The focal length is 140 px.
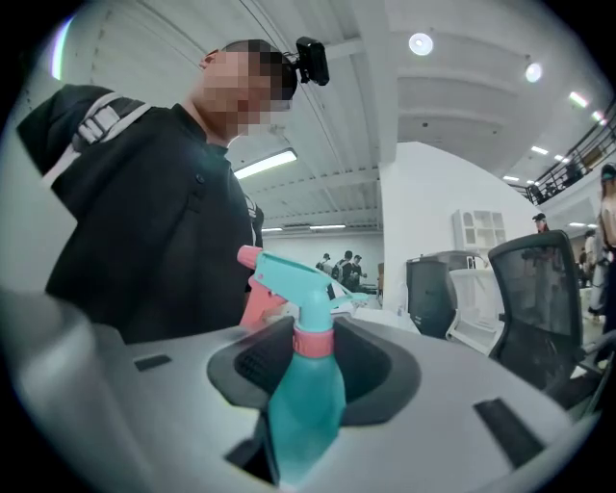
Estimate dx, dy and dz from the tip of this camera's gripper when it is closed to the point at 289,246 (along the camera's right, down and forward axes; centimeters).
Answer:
(-95.7, -1.6, 535.8)

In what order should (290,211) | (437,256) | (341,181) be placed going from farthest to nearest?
(290,211) > (341,181) > (437,256)

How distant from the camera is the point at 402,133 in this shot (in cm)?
296.4

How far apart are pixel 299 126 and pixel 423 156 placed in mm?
2408

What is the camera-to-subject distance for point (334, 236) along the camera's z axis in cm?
487.1

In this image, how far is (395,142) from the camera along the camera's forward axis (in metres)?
1.348

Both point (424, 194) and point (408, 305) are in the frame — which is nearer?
point (408, 305)

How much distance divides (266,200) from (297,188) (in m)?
1.022

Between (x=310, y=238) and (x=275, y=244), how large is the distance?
1523mm

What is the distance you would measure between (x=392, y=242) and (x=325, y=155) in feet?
5.288

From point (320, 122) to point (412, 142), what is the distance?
2184mm

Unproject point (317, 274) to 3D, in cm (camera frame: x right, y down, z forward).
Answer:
(0.2, 2.0, 10.0)

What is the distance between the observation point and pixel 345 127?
1505mm

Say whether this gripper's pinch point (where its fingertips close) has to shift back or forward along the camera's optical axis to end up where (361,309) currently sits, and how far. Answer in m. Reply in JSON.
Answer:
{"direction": "forward", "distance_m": 1.268}

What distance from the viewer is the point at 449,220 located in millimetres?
1920

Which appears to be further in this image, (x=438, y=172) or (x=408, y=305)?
(x=438, y=172)

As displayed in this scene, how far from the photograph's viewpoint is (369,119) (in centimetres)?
133.0

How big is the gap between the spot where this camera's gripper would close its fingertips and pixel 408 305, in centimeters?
166.6

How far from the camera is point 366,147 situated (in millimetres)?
1797

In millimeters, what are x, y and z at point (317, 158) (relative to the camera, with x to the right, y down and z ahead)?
(39, -1395, 2112)

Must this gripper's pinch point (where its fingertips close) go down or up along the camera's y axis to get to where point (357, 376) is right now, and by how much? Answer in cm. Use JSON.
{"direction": "down", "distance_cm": 3.2}

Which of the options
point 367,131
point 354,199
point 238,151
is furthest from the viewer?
point 354,199

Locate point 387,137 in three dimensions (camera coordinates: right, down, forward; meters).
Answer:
(0.803, -1.204, 1.290)

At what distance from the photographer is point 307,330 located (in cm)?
9.8

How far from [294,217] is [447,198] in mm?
4069

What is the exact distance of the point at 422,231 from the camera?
2.091 m

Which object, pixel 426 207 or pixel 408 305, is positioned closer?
pixel 408 305
